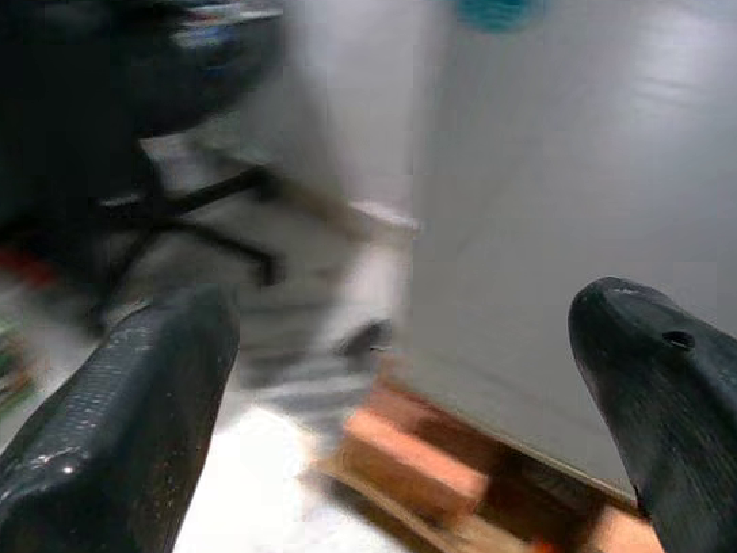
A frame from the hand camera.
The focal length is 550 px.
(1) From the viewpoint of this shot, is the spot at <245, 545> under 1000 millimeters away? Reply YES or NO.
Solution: YES
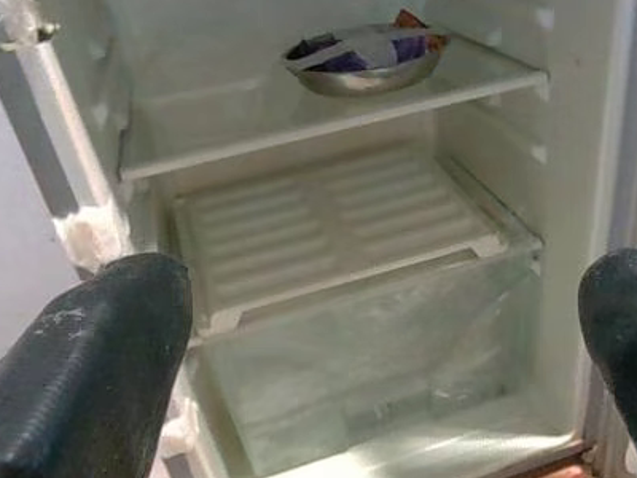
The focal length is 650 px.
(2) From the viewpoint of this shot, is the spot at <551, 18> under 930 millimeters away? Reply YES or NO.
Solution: YES
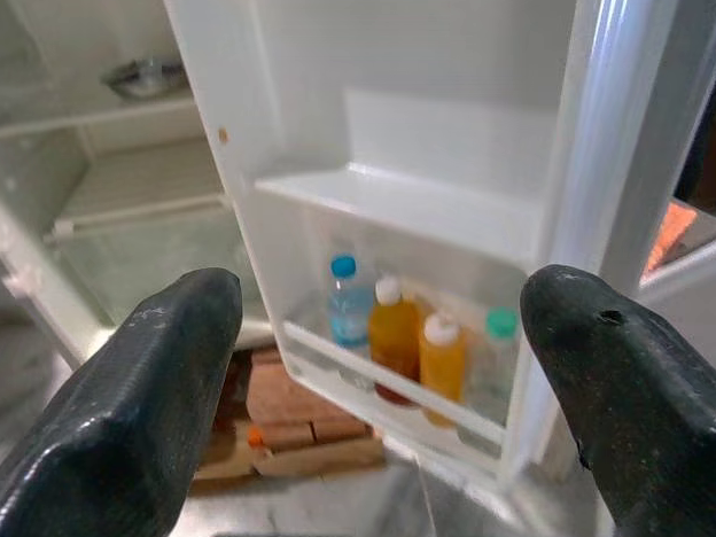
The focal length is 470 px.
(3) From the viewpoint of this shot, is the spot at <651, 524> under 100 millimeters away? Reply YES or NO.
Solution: YES
